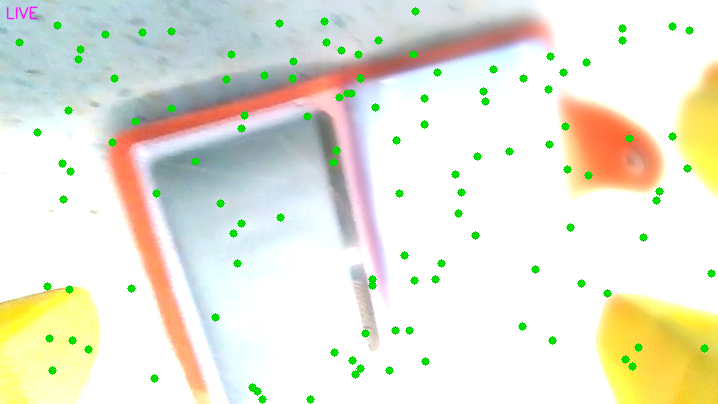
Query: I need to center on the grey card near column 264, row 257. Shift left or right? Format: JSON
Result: {"answer": "left"}
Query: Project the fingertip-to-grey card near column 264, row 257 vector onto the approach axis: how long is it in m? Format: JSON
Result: {"answer_m": 0.05}
